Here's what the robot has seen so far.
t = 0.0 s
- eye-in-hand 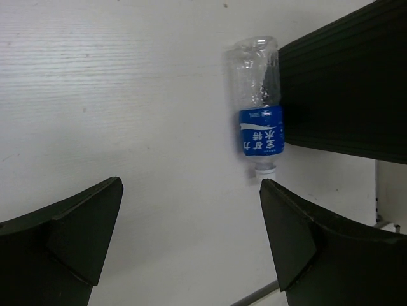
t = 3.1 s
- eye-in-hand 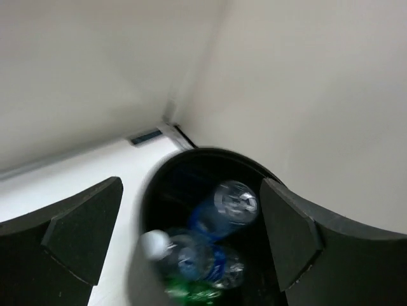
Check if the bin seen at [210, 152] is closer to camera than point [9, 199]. yes
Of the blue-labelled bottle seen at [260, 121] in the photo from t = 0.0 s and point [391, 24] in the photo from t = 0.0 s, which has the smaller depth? point [391, 24] in the photo from t = 0.0 s
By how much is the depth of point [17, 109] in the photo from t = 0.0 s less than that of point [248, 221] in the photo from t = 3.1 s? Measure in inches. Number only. 2.4
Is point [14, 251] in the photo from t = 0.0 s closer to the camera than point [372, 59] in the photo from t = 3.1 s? yes
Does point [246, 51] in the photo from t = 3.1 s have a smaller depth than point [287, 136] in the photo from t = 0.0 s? no
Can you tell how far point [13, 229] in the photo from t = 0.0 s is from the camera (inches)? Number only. 2.9
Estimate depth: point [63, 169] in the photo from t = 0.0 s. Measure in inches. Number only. 11.3
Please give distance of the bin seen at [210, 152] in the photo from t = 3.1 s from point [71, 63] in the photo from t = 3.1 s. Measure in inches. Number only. 11.5
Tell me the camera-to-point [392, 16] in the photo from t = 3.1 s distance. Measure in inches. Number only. 15.4
